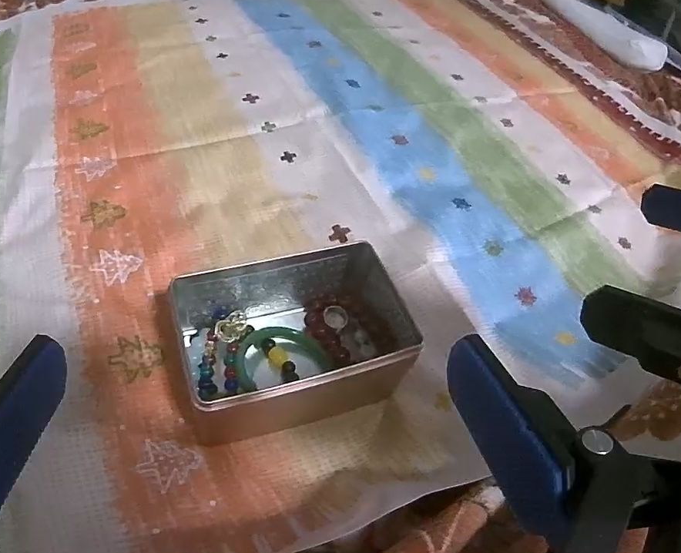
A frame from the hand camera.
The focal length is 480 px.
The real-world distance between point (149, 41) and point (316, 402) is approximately 56 centimetres.
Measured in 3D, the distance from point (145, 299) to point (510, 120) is 53 centimetres.
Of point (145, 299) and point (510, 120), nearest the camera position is point (145, 299).
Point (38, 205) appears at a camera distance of 36 centimetres.
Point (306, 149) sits 48 centimetres from the camera.
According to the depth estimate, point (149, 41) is 57 centimetres from the camera.
